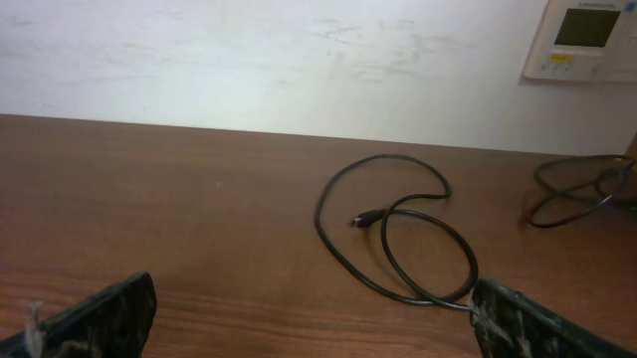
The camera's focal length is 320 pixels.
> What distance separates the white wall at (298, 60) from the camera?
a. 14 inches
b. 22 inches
b. 22 inches
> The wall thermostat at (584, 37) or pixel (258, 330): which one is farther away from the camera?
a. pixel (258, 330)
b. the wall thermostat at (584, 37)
b. the wall thermostat at (584, 37)
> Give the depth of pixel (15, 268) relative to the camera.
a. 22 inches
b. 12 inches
b. 12 inches
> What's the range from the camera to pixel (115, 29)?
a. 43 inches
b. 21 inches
b. 21 inches
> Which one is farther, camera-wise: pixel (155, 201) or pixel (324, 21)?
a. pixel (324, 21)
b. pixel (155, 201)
a. pixel (324, 21)
